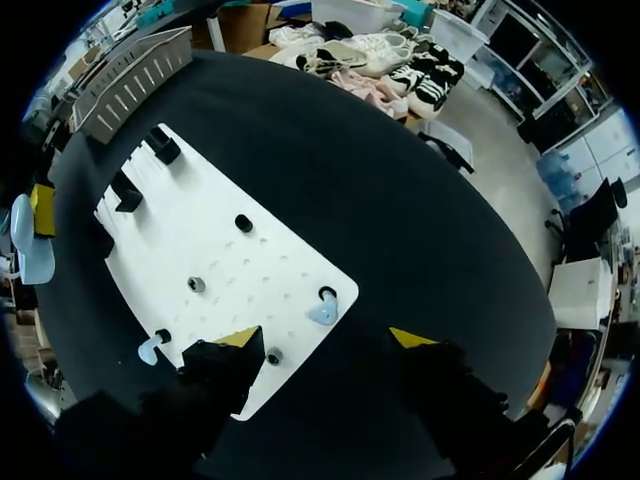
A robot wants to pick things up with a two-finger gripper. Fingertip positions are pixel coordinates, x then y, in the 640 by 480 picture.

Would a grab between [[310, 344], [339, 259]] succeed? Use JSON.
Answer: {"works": true}

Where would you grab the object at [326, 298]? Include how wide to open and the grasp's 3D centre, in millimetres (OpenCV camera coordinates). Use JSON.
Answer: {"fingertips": [[277, 299], [366, 307]], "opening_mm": 63, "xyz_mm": [-1, 37, 142]}

